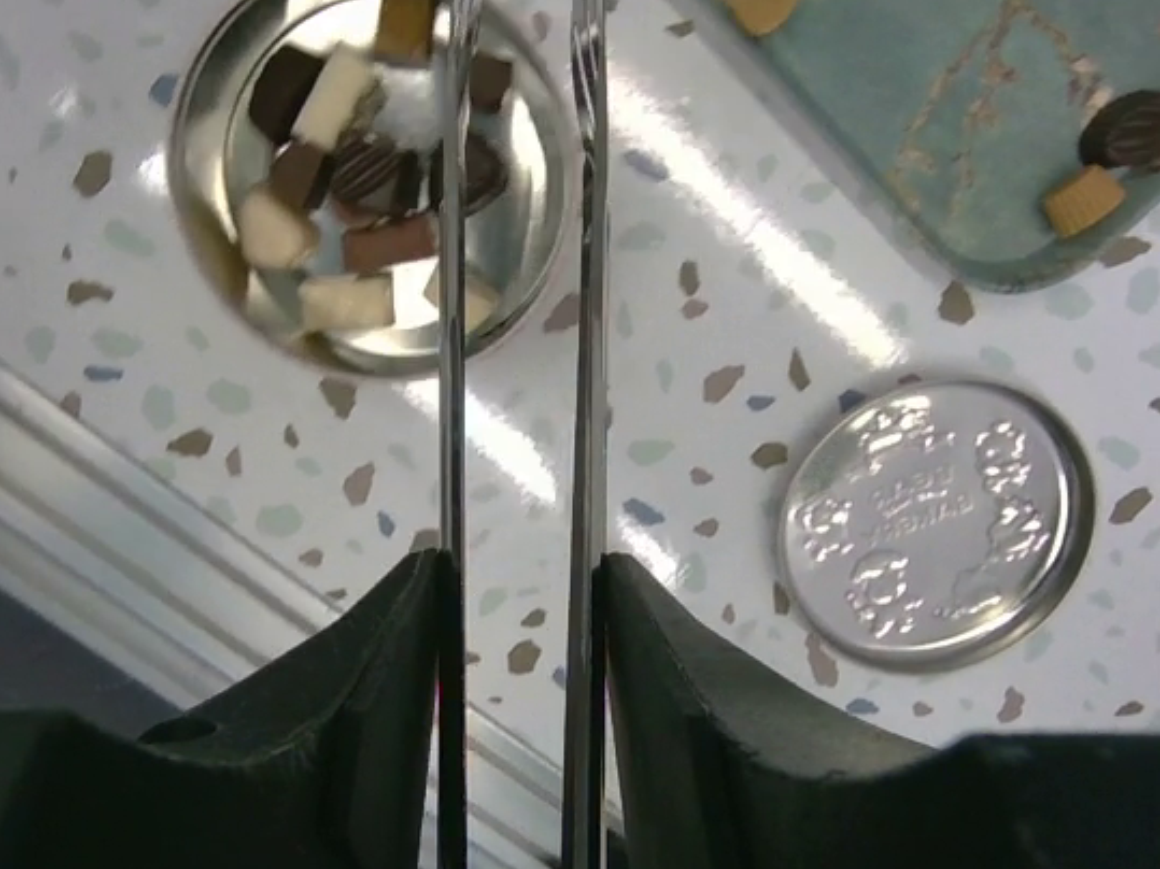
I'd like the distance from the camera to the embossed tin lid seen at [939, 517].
About 37.4 cm

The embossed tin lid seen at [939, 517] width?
About 13.7 cm

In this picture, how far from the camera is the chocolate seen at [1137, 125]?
About 30.9 cm

